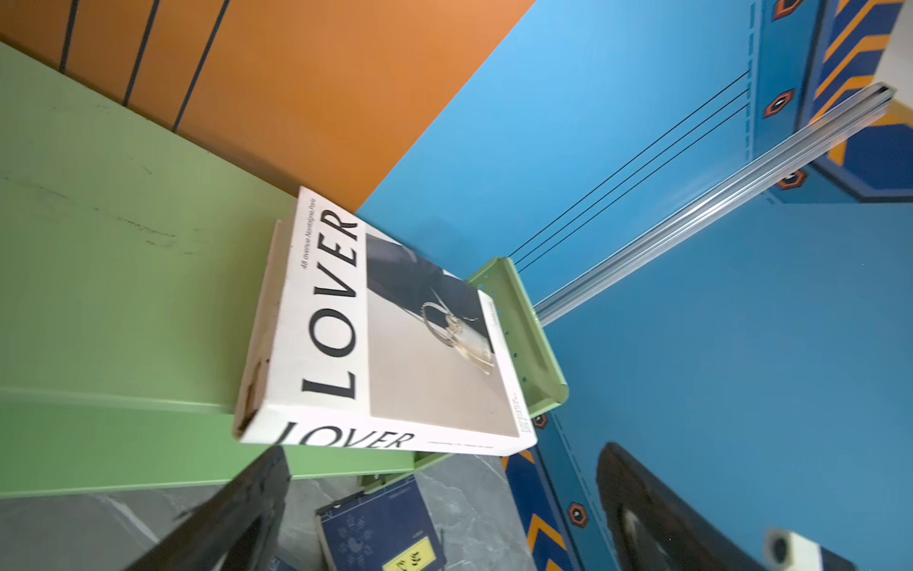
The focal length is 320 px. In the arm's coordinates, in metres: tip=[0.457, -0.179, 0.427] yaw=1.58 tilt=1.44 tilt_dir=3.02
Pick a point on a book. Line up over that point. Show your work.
Book: pixel (378, 365)
Spot straight below the gripper: (238, 568)
Offset right in the image ≈ 0.026 m
Offset up in the image ≈ 0.099 m
Image right, in the arm's axes = (cos(yaw), sin(yaw)) = (cos(1.58), sin(1.58)) = (-0.009, 1.000)
Image up, in the arm's axes = (-sin(yaw), cos(yaw)) = (-1.000, -0.009)
Move = offset right × image right + offset up × image up = 0.026 × (-0.009, 1.000) + 0.099 × (-1.000, -0.009) = (-0.099, 0.025) m
New position = tip + move = (0.457, -0.179) + (-0.099, 0.025) = (0.358, -0.154) m
Length of the move = √((-0.099)² + 0.025²) = 0.102 m
Lined up to begin with (within 0.02 m)? 0.102 ≥ 0.02, so no
